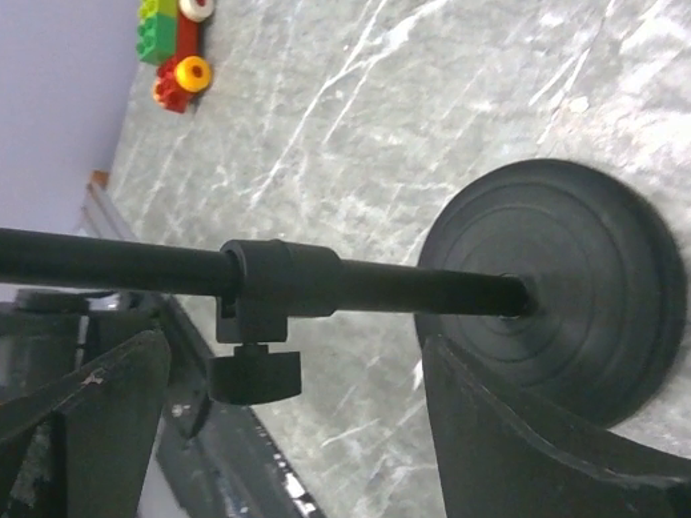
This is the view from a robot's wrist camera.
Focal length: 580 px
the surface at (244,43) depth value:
45.4 cm.
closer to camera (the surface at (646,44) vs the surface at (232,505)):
The surface at (646,44).
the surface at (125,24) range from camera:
63.1 cm.
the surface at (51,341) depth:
40.6 cm.
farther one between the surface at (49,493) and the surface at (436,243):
The surface at (436,243).
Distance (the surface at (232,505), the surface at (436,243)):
25.2 cm.
